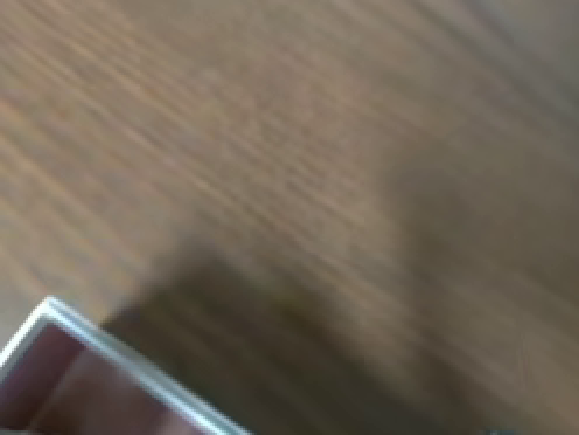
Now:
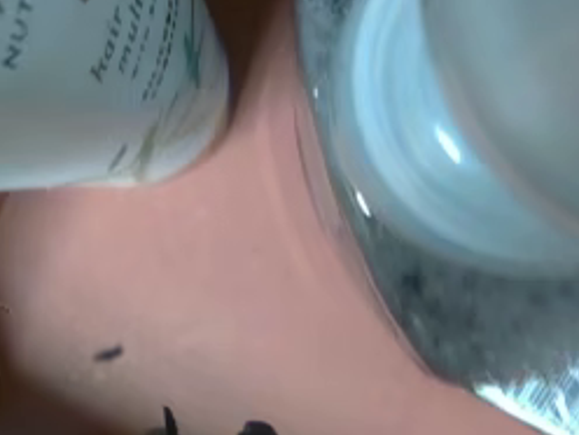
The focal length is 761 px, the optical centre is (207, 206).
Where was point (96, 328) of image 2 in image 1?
out of view
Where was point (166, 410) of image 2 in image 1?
out of view
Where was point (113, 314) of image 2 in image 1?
out of view
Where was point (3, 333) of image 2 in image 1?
out of view
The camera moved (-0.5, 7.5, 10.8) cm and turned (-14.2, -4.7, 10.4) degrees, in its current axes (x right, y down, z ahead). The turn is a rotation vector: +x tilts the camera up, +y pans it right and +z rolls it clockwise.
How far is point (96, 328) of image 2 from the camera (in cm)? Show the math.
Same point in image 1: out of view, so can't triangulate
Depth by eye ≈ 21.3 cm
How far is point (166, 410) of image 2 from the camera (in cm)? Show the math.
Same point in image 1: out of view, so can't triangulate
Depth by eye ≈ 20.9 cm
